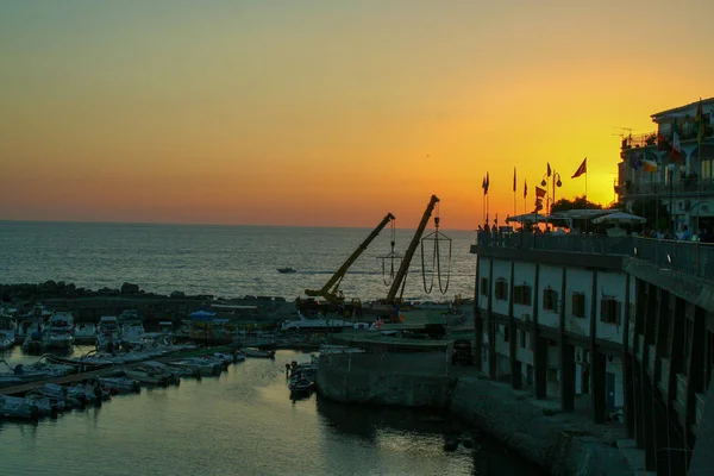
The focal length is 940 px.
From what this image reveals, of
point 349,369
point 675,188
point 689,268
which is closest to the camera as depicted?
point 689,268

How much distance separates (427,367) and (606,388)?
14.4 m

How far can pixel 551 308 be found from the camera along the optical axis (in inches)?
1523

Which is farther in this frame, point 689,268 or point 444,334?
point 444,334

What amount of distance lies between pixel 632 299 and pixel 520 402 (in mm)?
9349

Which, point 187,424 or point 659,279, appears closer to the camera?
point 659,279

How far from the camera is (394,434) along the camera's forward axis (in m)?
42.6

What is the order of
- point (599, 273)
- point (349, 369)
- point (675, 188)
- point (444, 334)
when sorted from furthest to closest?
point (444, 334) → point (349, 369) → point (675, 188) → point (599, 273)

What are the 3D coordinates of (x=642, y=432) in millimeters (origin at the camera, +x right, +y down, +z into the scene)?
(8861, 6049, 29344)

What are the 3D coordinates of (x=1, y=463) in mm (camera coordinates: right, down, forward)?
(-14384, 9131, 38219)

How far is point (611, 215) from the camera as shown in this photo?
36344 mm

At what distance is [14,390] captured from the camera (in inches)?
2003

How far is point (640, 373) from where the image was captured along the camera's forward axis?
94.0ft

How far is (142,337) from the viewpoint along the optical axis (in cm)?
7450

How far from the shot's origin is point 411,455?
3956cm

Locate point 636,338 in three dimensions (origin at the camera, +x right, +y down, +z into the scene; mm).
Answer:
(8574, 3090, 29000)

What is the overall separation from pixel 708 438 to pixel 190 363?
170 feet

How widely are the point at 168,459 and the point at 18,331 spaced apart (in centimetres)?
4450

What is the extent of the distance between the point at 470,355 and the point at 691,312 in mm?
30516

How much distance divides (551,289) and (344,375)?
1447 centimetres

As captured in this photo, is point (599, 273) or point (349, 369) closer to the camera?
point (599, 273)

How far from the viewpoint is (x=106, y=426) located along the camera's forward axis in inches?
1778

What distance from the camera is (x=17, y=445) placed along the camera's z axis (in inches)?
1620
